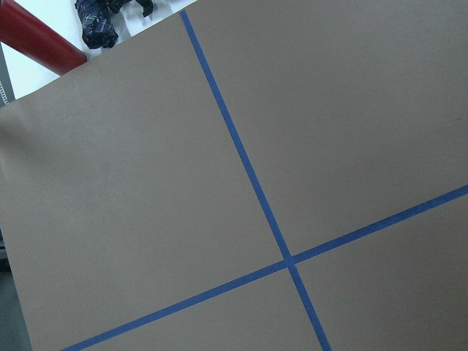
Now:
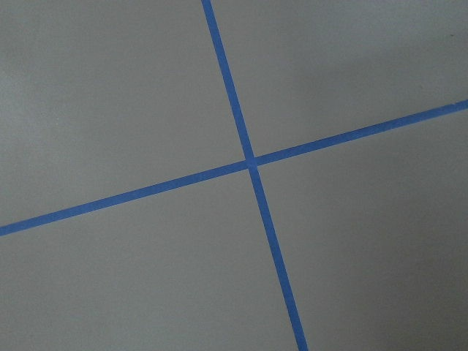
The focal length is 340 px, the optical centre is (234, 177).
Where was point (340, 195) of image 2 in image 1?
[375, 283]
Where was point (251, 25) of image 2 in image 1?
[272, 142]
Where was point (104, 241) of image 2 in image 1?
[177, 342]
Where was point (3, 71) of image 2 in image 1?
[85, 209]
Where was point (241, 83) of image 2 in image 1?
[270, 193]
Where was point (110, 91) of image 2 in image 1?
[166, 214]
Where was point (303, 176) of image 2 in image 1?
[338, 269]
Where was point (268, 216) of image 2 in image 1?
[312, 309]
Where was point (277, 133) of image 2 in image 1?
[308, 232]
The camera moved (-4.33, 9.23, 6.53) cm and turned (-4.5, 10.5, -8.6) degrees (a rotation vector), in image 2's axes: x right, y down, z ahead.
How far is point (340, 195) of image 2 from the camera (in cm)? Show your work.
Same point in image 1: (375, 283)
Lens distortion: small
With the camera's turn undone = (375, 283) rotated by (4.5, -10.5, 8.6) degrees = (290, 264)
Disparity in y = 264 − 195 = 69 px
Pixels from centre = 264 − 177 = 87 px
Depth = (focal length × move down − pixels from centre × move ahead) / disparity = (340 × 9.23 − 87 × 6.53) / 69 = (3138.2 − 568.11) / 69 = 2570.09 / 69 = 37.2 cm
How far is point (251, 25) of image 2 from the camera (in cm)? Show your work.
Same point in image 1: (272, 142)
Lens distortion: small
With the camera's turn undone = (272, 142) rotated by (4.5, -10.5, 8.6) degrees = (217, 116)
Disparity in y = 116 − 25 = 91 px
Pixels from centre = 116 − 177 = -61 px
Depth = (focal length × move down − pixels from centre × move ahead) / disparity = (340 × 9.23 − (-61) × 6.53) / 91 = (3138.2 − (-398.33)) / 91 = 3536.53 / 91 = 38.9 cm
